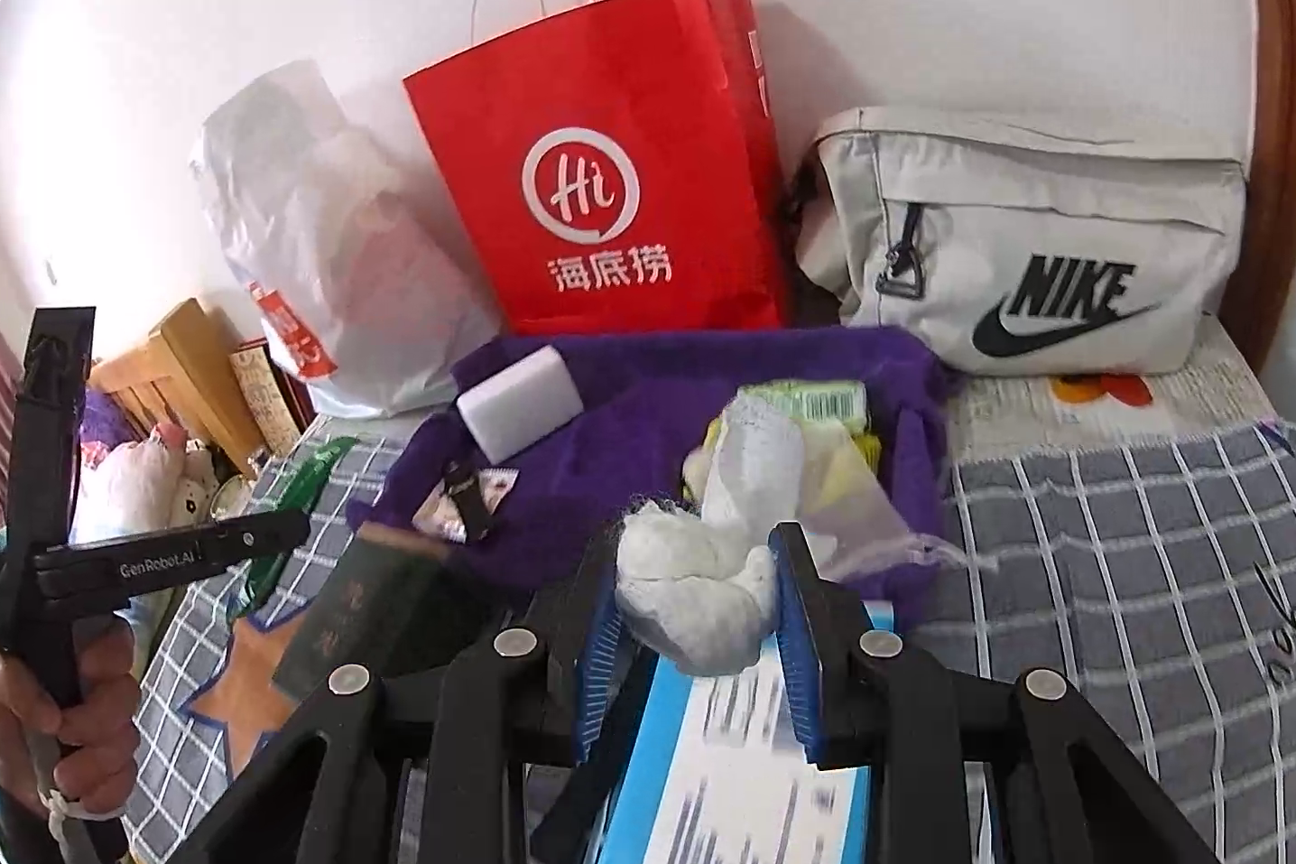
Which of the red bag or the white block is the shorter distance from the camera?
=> red bag
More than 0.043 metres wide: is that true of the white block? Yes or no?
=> Yes
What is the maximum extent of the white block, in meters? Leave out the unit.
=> 0.081
